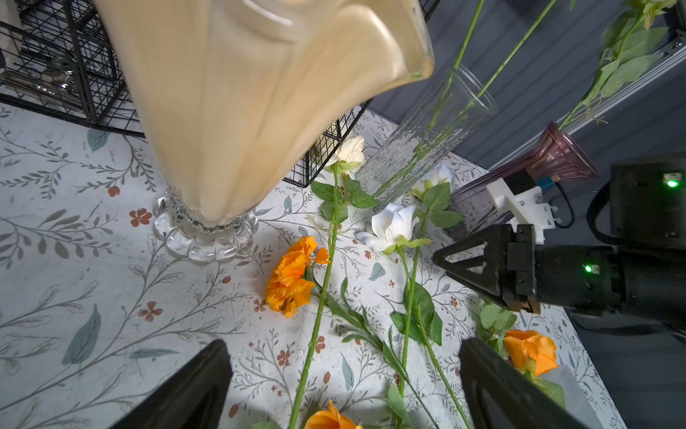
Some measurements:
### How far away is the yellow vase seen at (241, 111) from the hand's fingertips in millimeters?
96

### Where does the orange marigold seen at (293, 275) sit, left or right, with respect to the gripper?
left

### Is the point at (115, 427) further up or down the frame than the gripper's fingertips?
down

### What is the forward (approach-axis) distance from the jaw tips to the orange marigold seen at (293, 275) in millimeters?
114

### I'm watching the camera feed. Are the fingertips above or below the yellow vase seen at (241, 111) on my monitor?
below

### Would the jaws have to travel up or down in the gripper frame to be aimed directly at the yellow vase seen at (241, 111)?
up

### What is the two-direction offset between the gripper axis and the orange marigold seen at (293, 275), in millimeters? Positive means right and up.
(-45, -60)

